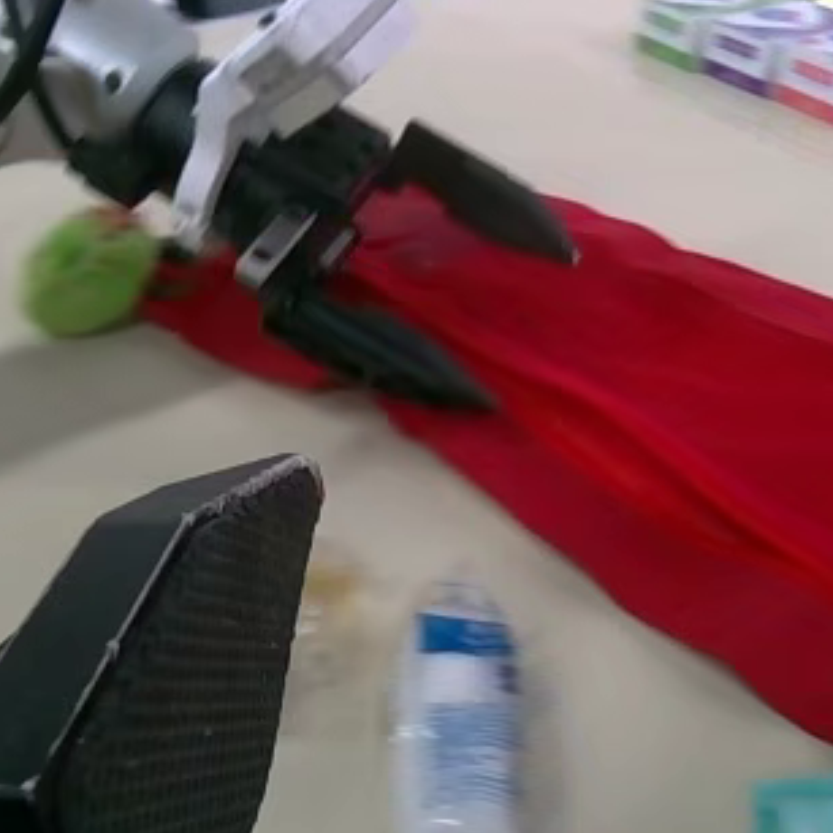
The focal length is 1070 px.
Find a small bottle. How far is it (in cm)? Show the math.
Location: (457, 709)
Edge pixels: (394, 743), (522, 743)
Size in pixels = 522 - 394 = 128 px
Physical size ~ 3.0 cm
Distance = focal length * physical size / size in pixels = 1070 * 3.0 / 128 = 25.1 cm
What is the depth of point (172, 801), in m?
0.069
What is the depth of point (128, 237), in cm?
39.7
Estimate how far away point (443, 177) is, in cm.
38.1
